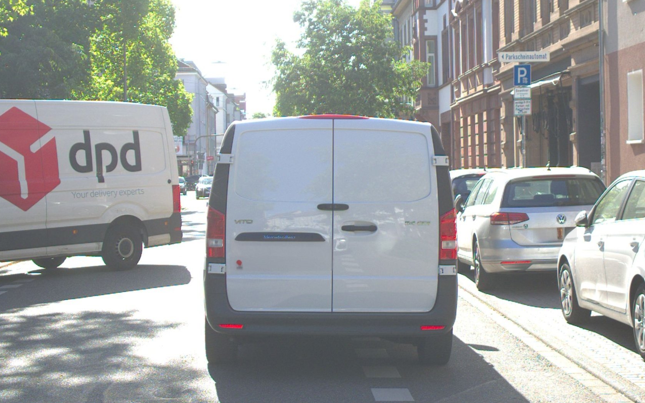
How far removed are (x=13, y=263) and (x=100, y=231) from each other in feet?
4.91

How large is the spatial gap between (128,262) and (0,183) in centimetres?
254

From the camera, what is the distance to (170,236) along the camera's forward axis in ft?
66.4

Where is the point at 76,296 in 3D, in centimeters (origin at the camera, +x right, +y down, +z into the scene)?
(-300, 115, 1602)

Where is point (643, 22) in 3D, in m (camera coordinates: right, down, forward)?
(6.28, -3.50, 25.73)

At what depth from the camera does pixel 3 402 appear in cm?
873

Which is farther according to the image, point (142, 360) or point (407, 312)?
point (142, 360)

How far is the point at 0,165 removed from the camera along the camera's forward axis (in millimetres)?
17909

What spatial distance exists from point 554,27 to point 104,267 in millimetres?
17984

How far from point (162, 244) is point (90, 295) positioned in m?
4.11

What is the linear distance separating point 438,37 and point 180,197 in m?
39.8

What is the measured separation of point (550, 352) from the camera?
36.9 feet

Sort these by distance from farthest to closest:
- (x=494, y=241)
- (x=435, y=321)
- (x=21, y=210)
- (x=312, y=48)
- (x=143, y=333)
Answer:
(x=312, y=48), (x=21, y=210), (x=494, y=241), (x=143, y=333), (x=435, y=321)

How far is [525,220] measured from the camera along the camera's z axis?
50.1 feet

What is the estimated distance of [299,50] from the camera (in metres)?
49.2

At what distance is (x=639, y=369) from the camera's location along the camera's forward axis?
10.0m

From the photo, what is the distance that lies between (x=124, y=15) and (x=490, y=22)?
52.2ft

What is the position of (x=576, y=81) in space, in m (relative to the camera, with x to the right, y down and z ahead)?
(6.33, -2.97, 32.74)

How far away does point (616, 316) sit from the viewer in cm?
1126

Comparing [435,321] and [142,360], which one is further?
[142,360]

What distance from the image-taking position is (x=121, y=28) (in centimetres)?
4831

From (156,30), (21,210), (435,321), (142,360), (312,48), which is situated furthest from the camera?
(156,30)
